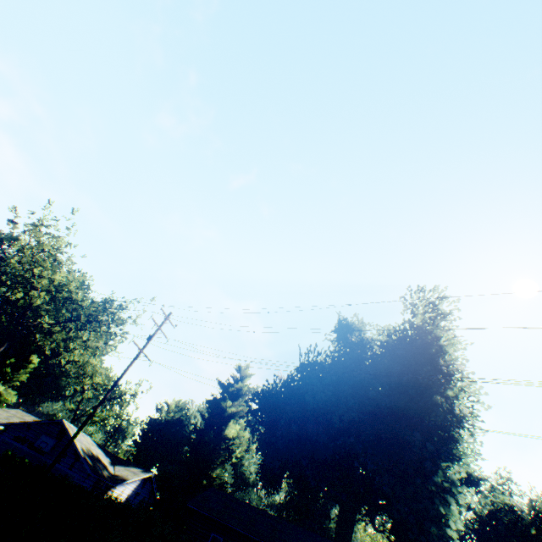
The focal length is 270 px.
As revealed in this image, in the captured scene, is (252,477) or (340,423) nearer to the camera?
(340,423)

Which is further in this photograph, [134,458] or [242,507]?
[134,458]

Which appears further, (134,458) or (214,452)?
(134,458)

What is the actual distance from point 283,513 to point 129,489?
45828 mm

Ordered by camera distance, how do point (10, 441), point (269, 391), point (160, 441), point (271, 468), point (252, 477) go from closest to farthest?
point (10, 441), point (269, 391), point (271, 468), point (160, 441), point (252, 477)

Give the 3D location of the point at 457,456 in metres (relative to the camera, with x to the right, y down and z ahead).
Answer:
(19.70, 19.61, 28.59)

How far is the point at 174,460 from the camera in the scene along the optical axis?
5131 cm

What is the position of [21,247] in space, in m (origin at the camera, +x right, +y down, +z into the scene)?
(-34.11, -3.19, 37.06)

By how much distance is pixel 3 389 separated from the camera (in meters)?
51.4

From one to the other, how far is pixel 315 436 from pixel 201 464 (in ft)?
56.7

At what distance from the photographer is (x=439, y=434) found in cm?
3188

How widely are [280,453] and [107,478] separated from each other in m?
17.0

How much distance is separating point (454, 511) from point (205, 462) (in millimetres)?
29637

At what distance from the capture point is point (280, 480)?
36.6 metres

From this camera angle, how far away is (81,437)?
2547 cm

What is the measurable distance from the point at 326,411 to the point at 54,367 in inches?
2641

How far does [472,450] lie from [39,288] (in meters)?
61.5

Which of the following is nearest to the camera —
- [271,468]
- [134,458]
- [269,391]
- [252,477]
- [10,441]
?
[10,441]

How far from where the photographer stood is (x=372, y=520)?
77.1ft

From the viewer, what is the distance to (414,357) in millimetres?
25047

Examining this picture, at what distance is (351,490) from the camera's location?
80.1 feet

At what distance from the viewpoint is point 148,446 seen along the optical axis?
60375mm

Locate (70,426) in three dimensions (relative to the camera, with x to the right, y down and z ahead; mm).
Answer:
(-18407, 14282, 24906)
